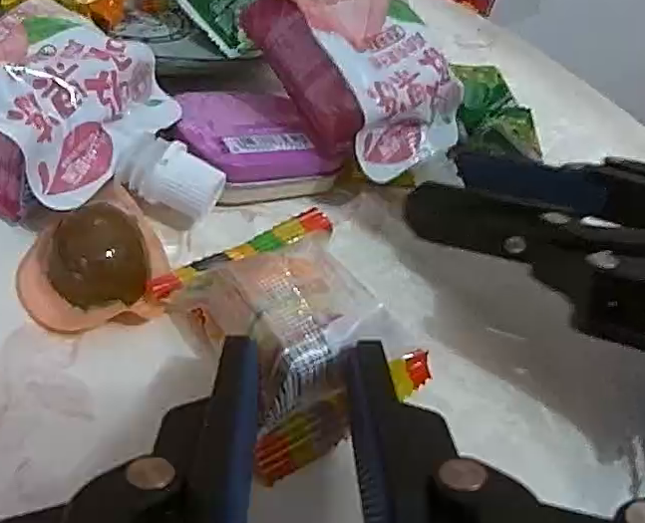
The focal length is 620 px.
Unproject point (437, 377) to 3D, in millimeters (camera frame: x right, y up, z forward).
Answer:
(31, -31, 160)

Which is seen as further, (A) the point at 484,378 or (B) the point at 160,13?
(B) the point at 160,13

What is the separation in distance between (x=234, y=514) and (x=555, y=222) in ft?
0.399

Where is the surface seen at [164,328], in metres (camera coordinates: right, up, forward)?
(-0.037, -0.016, 0.142)

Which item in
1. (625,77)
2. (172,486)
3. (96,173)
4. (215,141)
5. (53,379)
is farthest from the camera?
(625,77)

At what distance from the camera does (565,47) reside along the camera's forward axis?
0.849 m

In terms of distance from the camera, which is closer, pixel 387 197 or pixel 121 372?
pixel 121 372

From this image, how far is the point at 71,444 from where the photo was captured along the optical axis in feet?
0.361

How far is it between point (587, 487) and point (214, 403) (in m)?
0.108

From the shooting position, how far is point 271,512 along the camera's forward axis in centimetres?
11.5

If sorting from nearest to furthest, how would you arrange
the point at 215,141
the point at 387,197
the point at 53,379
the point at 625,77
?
the point at 53,379 → the point at 215,141 → the point at 387,197 → the point at 625,77

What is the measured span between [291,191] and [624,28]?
0.975 metres

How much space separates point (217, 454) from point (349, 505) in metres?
0.049

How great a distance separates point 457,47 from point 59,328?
34.3 centimetres

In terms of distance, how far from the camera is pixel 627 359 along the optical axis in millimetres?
195

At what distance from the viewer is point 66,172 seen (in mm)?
147

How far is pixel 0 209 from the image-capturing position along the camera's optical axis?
14.6cm

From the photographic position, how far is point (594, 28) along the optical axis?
0.859 metres

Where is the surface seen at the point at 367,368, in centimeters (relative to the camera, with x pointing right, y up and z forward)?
(0.8, -2.0, 11.1)

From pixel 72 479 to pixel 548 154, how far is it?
0.282m

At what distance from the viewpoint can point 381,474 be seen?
8.4 centimetres

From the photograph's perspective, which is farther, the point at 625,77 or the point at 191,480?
the point at 625,77

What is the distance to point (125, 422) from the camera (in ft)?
0.390
